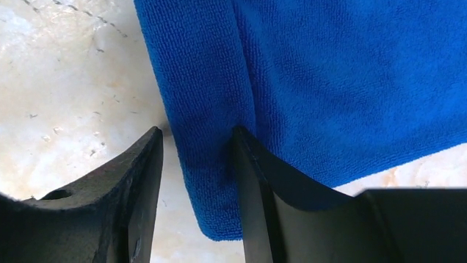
Q1. How far off are the gripper fingertips from the towel at x=208, y=131?
A1. 0.6 inches

